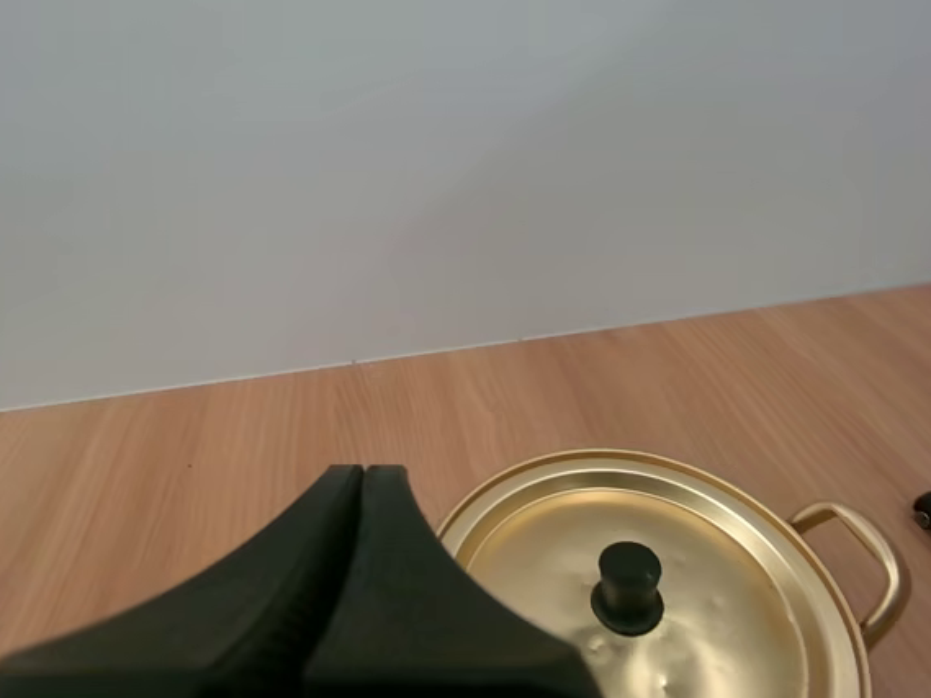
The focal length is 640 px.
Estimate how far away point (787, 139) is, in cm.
45.7
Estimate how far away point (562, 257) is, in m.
0.49
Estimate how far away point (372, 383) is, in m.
0.50
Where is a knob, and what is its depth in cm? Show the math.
Position in the image: (629, 587)
Edges: (627, 541), (627, 635)
Size in pixels = 635 − 541 = 94 px
True size ≈ 3.4 cm
Depth = focal length × true size ÷ size in pixels = 640 × 3.4 ÷ 94 = 23.1 cm
